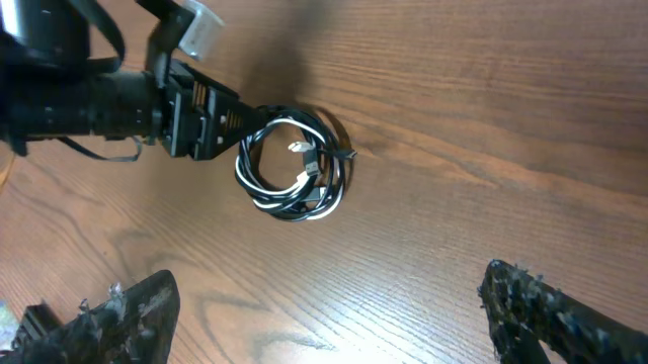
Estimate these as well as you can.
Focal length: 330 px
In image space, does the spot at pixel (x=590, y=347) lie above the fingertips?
No.

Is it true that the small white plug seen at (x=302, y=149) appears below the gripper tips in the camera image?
No.

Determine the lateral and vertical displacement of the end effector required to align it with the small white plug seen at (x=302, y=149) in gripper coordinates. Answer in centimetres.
It's 2.1 cm left and 4.1 cm down.

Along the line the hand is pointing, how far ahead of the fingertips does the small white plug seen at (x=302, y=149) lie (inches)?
Close to 10.0 in.

